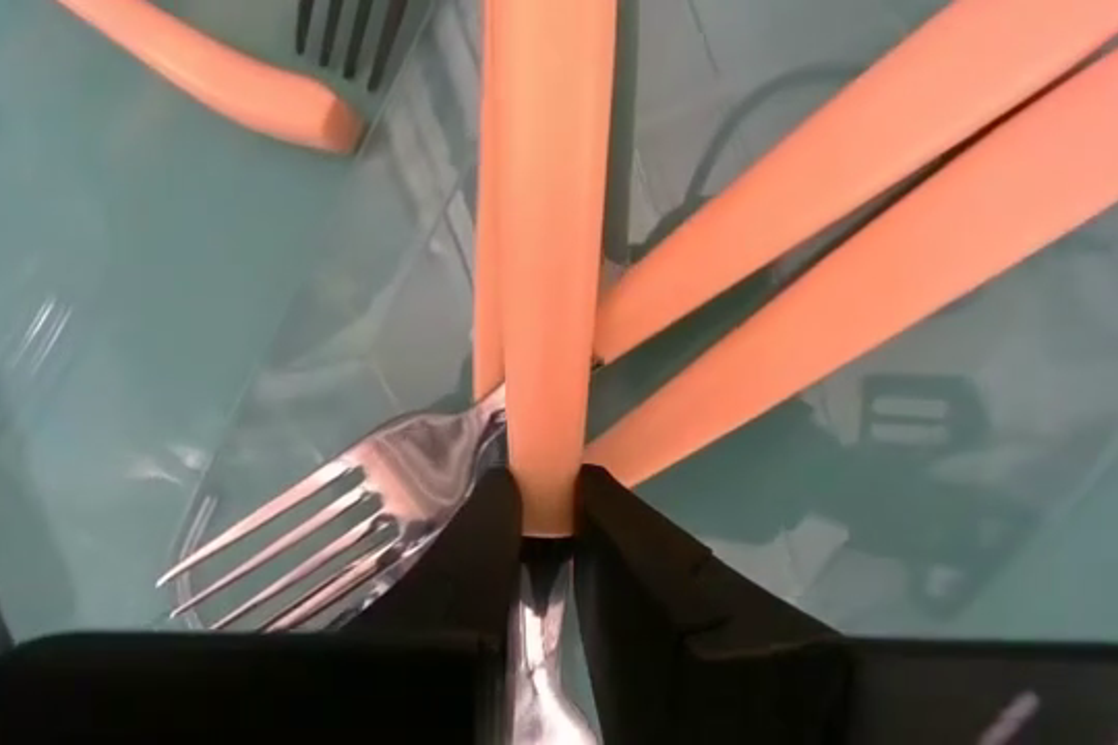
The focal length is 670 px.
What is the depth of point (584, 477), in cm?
10.1
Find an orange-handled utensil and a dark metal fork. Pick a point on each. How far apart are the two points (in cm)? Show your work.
Orange-handled utensil: at (1044, 174), depth ≈ 10.0 cm
Dark metal fork: at (386, 34), depth ≈ 13.7 cm
Offset in the image plane ≈ 11.1 cm
Depth offset = 13.7 - 10.0 = 3.7 cm
Total distance = √(offset in the image plane² + depth offset²) = √(11.1² + 3.7²) = 11.7 cm
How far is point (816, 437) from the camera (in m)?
0.126
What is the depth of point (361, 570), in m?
0.152
